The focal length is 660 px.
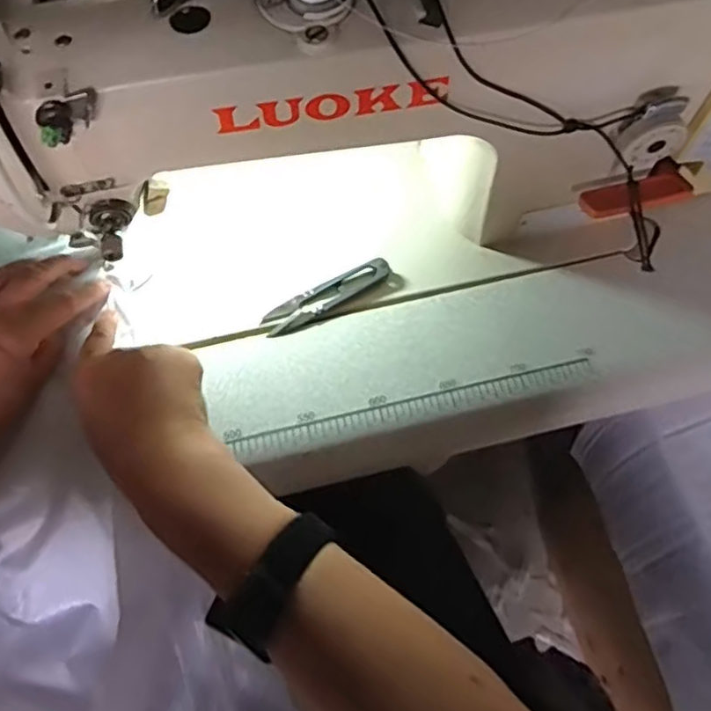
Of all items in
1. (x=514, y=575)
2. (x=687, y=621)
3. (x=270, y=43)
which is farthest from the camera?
(x=514, y=575)

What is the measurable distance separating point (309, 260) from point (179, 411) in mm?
176

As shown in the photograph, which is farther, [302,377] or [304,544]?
[302,377]

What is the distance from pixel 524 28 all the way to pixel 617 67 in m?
0.075

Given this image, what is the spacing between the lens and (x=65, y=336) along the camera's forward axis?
1.576 feet

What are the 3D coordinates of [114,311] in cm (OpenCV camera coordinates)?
(-18.0, -3.6, 49.7)

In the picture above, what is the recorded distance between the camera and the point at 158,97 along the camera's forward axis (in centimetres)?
32.0

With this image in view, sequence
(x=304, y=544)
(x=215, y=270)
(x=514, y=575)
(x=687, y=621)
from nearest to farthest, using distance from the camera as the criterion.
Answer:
(x=304, y=544)
(x=215, y=270)
(x=687, y=621)
(x=514, y=575)

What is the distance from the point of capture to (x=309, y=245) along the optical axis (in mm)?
527

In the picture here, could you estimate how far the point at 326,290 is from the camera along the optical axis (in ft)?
1.644

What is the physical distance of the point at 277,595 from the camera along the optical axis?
1.164 feet

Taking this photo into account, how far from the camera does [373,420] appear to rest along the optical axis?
474 mm

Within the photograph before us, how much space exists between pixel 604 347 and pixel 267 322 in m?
0.247

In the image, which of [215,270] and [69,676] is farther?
[215,270]

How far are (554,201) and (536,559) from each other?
0.858m

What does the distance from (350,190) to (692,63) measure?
0.260 meters

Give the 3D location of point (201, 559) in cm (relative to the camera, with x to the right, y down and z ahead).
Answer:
(-8.1, 10.2, 37.2)

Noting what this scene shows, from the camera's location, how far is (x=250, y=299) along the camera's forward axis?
0.518 meters

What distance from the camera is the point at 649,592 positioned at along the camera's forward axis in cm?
75.2

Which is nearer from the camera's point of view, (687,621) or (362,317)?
(362,317)

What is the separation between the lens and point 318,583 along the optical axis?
0.359m

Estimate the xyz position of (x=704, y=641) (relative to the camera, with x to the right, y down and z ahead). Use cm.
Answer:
(31.5, 24.8, 66.4)

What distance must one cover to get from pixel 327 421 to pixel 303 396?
0.082 feet
